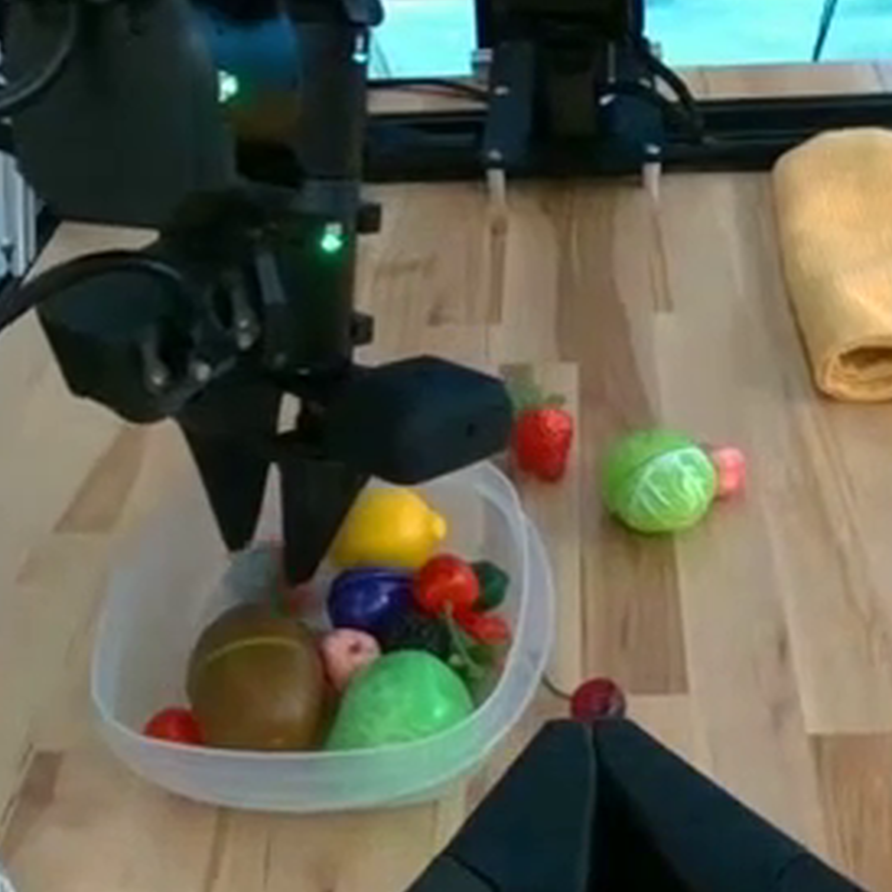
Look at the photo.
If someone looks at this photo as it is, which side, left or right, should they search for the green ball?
Right

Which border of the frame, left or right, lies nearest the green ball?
Right

